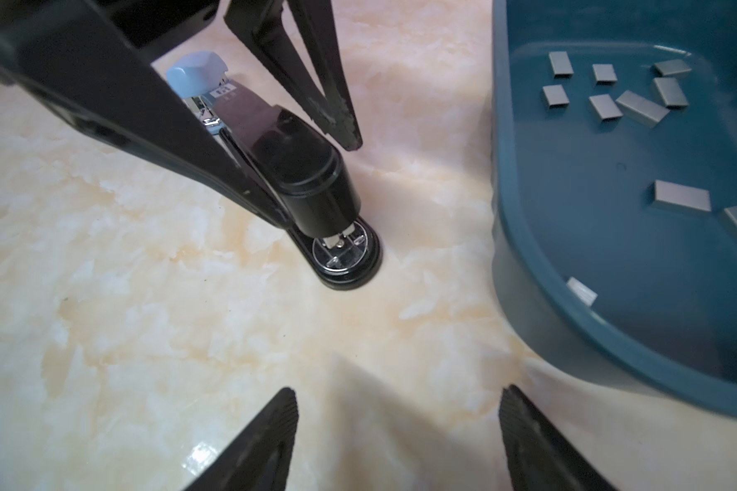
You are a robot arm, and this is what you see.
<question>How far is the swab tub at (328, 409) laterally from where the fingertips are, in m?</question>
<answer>Not in the image</answer>
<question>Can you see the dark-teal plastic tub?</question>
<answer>Yes</answer>
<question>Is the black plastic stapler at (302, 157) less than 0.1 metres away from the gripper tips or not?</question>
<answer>Yes</answer>
